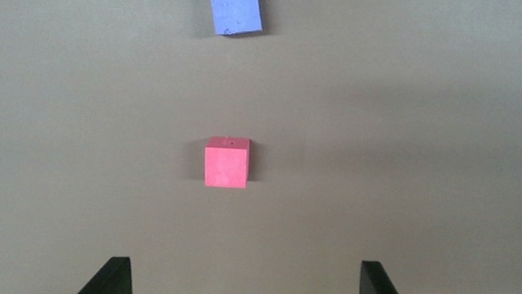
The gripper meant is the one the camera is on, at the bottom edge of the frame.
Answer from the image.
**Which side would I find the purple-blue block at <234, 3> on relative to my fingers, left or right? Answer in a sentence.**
The purple-blue block at <234, 3> is positioned to the gripper's left.

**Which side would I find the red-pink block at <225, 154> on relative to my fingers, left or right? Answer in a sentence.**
The red-pink block at <225, 154> is positioned to the gripper's left.

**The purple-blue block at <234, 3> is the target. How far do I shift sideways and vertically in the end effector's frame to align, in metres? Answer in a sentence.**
The sideways and vertical offset from the gripper's axis to the purple-blue block at <234, 3> is 0.037 m left and 0.204 m up.

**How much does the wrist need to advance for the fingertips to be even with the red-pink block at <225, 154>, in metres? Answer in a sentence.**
Projected onto the approach axis, the distance from the fingertips to the red-pink block at <225, 154> comes to 0.392 m.

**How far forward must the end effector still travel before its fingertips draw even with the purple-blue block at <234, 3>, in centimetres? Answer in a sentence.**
Moving straight along its axis, the tool tip reaches the level of the purple-blue block at <234, 3> after 36.1 cm.

